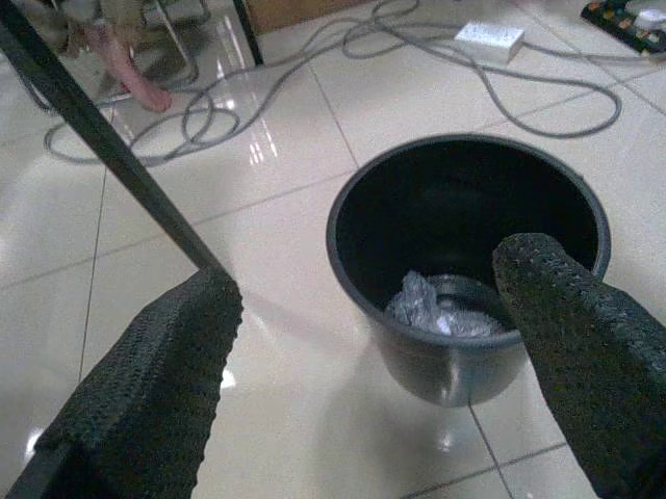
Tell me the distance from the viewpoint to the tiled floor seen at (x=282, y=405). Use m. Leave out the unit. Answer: 0.609
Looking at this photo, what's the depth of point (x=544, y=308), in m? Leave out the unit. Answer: 0.082
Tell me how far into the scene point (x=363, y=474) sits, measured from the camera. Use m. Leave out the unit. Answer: 0.542
